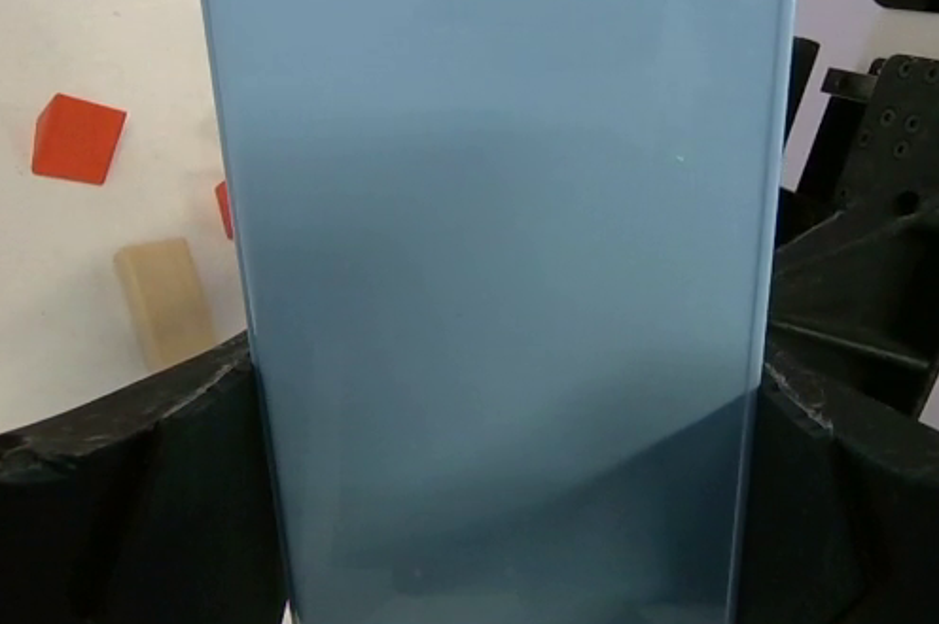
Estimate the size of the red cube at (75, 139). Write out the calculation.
Physical size ≈ 3.8 cm
Endpoints: (66, 180), (85, 101)
Size in the image = sqrt((85 - 66)^2 + (180 - 101)^2) = 81 px
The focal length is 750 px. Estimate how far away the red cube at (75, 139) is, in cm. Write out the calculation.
Depth = focal length * physical size / size in the image = 750 * 3.8 / 81 = 35.2 cm
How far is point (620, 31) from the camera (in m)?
0.084
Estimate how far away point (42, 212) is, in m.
0.324
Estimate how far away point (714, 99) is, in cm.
8.7
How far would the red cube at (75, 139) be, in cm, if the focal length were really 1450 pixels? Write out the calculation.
Depth = focal length * physical size / size in the image = 1450 * 3.8 / 81 = 68.0 cm
